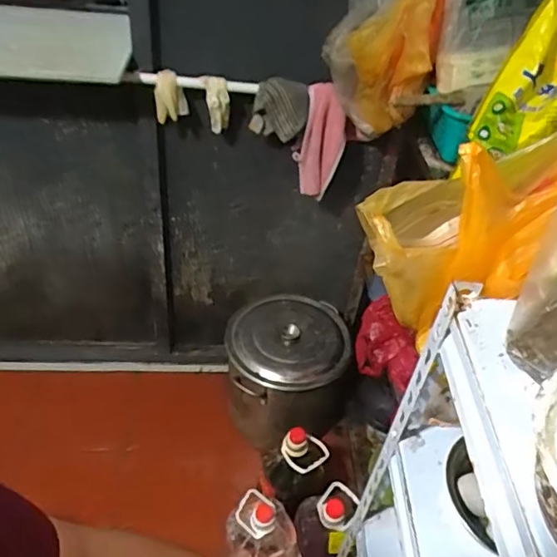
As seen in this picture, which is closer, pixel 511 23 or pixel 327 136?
pixel 511 23

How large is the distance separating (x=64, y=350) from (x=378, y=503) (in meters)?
1.474

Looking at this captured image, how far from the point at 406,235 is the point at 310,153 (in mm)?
819

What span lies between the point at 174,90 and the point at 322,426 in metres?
1.105

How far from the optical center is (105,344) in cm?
195.5

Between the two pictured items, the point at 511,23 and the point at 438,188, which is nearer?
the point at 438,188

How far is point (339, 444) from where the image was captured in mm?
1771

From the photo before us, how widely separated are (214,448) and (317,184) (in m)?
0.894

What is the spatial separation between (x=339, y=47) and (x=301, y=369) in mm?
849

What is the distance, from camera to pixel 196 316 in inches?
73.71

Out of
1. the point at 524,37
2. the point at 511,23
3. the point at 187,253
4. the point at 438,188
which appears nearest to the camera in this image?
the point at 438,188

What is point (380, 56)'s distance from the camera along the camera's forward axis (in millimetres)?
1013

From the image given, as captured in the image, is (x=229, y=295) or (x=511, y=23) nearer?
(x=511, y=23)

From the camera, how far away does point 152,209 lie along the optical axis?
1568mm

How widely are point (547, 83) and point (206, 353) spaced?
4.726 feet

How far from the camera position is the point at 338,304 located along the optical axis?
185.8 centimetres

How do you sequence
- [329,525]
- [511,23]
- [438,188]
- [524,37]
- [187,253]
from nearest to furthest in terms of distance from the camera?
[438,188], [524,37], [511,23], [329,525], [187,253]

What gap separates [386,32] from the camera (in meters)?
1.037

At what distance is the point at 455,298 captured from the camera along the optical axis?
506mm

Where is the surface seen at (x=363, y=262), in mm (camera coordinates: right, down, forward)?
(259, -49, 1608)

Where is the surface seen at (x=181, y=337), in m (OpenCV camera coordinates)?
(-0.354, 0.217, 1.934)

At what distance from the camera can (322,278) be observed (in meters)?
1.803

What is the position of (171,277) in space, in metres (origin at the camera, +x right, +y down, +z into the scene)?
(-0.350, -0.004, 1.736)
